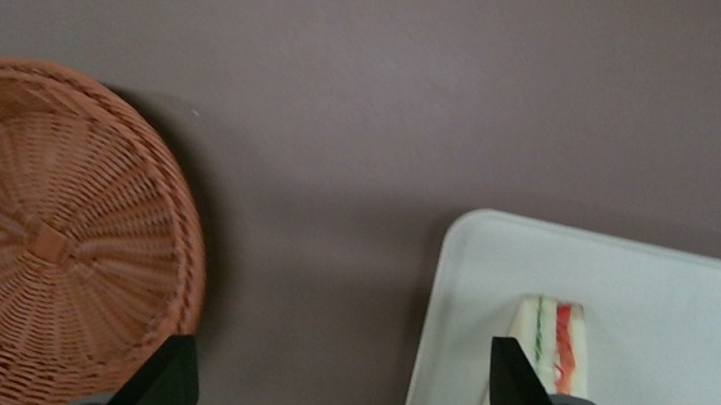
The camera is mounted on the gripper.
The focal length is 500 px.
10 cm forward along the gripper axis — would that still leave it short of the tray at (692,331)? Yes.
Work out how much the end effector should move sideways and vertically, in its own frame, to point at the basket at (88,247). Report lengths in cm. Shift 23.2 cm left and 4.2 cm down.
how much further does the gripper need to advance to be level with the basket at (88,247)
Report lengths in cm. Estimated 24.5 cm.
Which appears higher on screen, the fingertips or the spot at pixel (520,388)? The fingertips are higher in the picture.
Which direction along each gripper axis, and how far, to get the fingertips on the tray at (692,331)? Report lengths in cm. You'd move 25.7 cm right, 10.2 cm down and 21.4 cm forward.
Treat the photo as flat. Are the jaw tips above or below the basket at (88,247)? The jaw tips appear below the basket at (88,247) in the photo.
